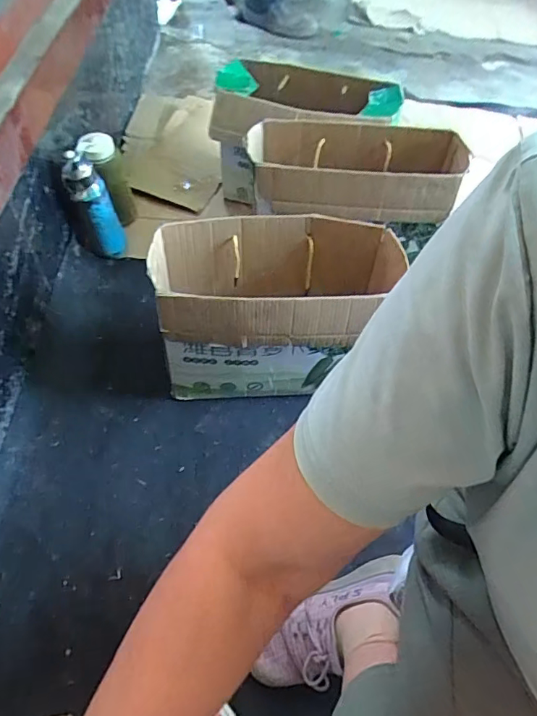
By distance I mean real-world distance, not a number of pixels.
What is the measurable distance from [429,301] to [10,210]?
730 millimetres

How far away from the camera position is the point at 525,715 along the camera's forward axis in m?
0.300

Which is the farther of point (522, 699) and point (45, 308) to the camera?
point (45, 308)

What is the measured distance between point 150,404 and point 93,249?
0.360m

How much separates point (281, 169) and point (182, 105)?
60.9 centimetres

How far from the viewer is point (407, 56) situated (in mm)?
1530

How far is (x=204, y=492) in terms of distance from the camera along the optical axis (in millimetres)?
788

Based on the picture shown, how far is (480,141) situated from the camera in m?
1.274

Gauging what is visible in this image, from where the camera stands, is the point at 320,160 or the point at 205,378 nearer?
the point at 205,378

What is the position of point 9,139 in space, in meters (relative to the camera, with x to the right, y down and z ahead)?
(-0.337, -0.285, 0.652)

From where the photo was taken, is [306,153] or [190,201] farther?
[190,201]

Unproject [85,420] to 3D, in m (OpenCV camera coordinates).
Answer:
(-0.306, 0.104, 0.834)

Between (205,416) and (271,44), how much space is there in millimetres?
1136

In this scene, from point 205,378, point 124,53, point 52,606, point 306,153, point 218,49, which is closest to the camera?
point 52,606

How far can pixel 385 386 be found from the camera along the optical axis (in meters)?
0.222

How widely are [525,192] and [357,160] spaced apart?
79.5cm

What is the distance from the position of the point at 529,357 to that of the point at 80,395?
808 millimetres

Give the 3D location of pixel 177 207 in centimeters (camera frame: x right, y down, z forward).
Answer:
(-20.1, -33.2, 110.5)

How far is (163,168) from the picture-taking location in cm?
113.9

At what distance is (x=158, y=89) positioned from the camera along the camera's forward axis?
4.268 feet

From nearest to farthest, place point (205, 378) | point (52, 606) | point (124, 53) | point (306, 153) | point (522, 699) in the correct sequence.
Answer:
1. point (522, 699)
2. point (52, 606)
3. point (205, 378)
4. point (306, 153)
5. point (124, 53)

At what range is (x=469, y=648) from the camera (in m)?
0.343

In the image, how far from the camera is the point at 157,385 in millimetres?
956
